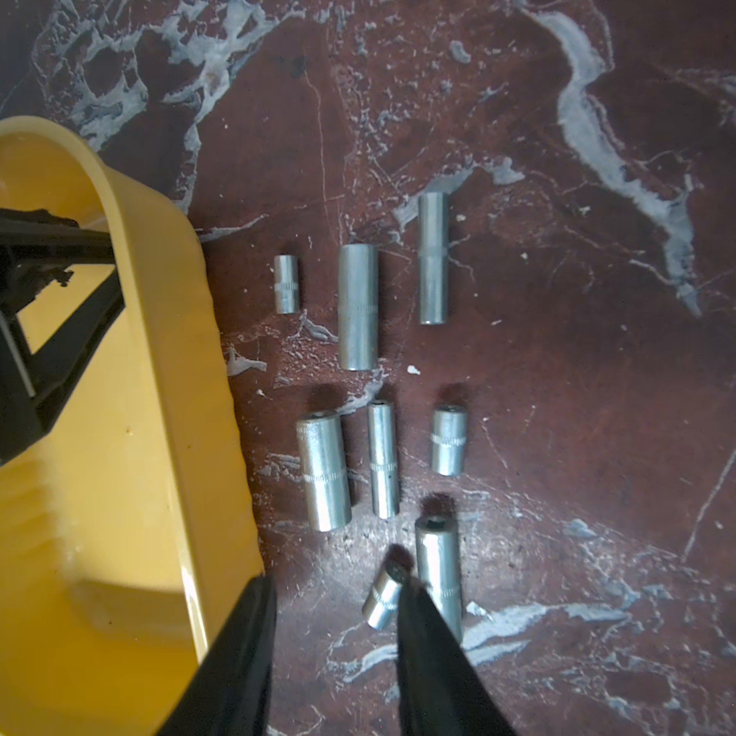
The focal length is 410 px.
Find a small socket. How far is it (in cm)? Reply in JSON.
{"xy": [449, 422], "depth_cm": 16.4}
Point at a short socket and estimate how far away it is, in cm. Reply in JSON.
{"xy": [318, 430], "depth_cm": 17.8}
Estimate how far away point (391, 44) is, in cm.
16.8
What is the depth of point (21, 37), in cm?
23.0
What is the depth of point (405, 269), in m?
0.176
